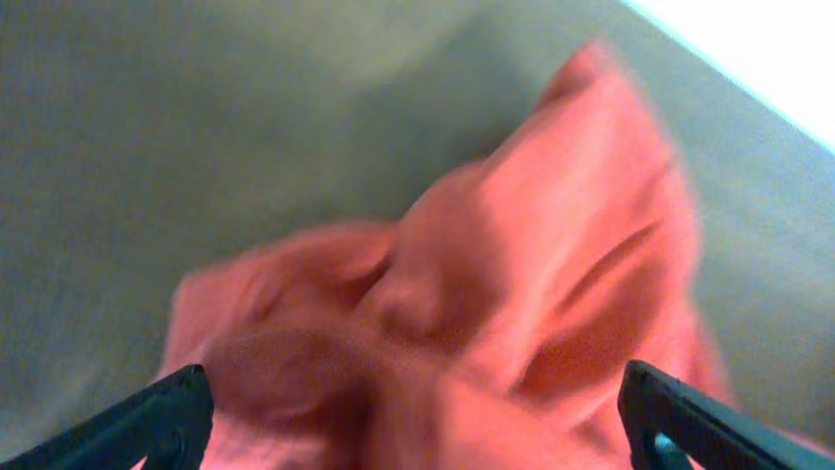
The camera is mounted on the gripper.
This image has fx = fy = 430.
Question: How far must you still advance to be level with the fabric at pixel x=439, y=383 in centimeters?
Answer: 0.9 centimeters

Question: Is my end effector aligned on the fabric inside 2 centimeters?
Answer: yep

